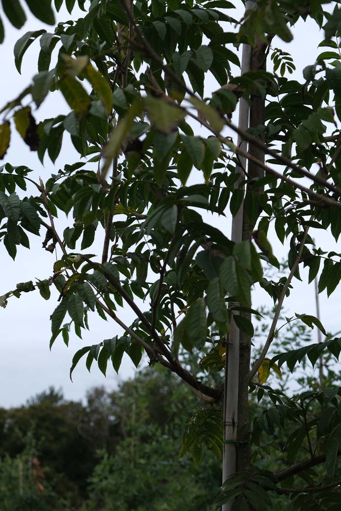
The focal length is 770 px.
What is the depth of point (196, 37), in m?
1.554
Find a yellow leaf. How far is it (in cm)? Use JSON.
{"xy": [99, 87], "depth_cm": 110.9}
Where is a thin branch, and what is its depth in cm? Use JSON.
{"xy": [279, 306], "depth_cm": 166.2}
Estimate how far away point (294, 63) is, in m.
1.979
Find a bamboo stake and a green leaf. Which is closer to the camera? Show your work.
Bamboo stake: at (232, 329), depth ≈ 165.9 cm
Green leaf: at (119, 135), depth ≈ 102.2 cm
Compare the depths: 102.2 < 165.9
Answer: green leaf
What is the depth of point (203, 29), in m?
1.523
